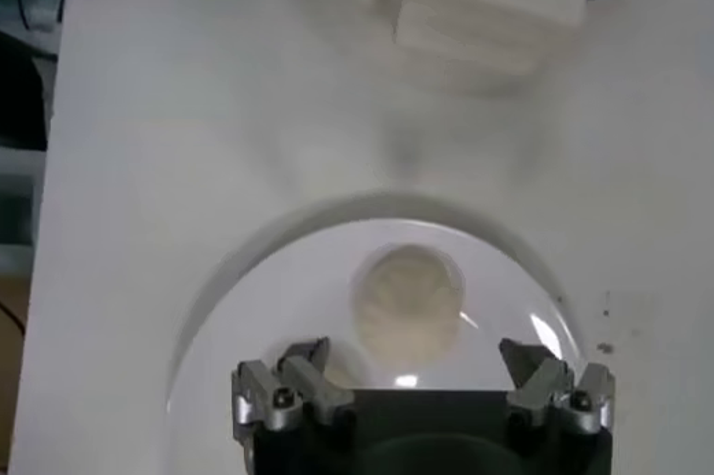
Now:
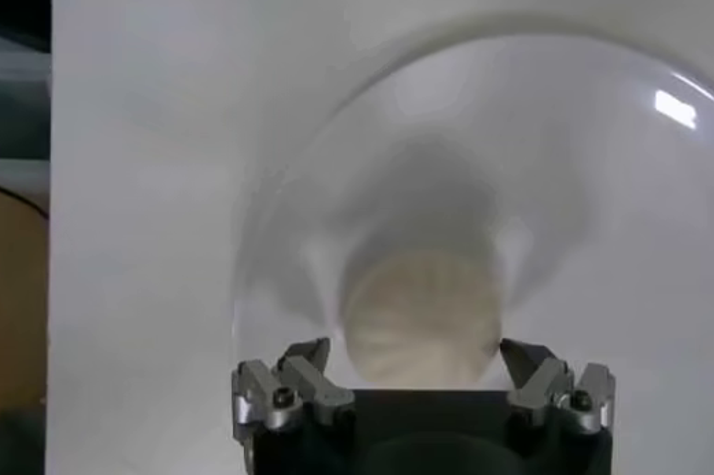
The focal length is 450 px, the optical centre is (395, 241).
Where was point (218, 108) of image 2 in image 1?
[162, 259]
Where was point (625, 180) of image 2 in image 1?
[456, 311]
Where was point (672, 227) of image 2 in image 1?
[490, 344]
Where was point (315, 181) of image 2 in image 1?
[230, 318]
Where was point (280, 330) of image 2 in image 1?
[199, 426]
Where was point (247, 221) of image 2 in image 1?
[180, 342]
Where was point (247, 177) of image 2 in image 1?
[181, 309]
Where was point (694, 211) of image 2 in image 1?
[504, 332]
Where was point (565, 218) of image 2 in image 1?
[414, 338]
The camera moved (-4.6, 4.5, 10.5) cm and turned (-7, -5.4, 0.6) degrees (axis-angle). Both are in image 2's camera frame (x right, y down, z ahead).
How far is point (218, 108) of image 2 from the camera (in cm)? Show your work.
Same point in image 1: (162, 259)
Lens distortion: small
Corrected for the turn = (162, 259) rotated by (7, 5.4, -0.6) degrees = (213, 206)
Parallax in y = 206 - 108 = 98 px
Pixels from centre = 206 - 241 = -35 px
Depth = (focal length * move down - pixels from centre * move ahead) / parallax = (450 * 4.5 - (-35) * 10.5) / 98 = (2025 - (-367.5)) / 98 = 2392.5 / 98 = 24.4 cm
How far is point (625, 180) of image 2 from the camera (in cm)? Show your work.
Same point in image 1: (456, 311)
Lens distortion: small
Corrected for the turn = (456, 311) rotated by (7, 5.4, -0.6) degrees = (499, 255)
Parallax in x = 499 - 625 = -126 px
Pixels from centre = 499 - 395 = 104 px
Depth = (focal length * move right - pixels from centre * move ahead) / parallax = (450 * (-4.6) - 104 * 10.5) / (-126) = (-2070 - 1092) / (-126) = -3162 / (-126) = 25.1 cm
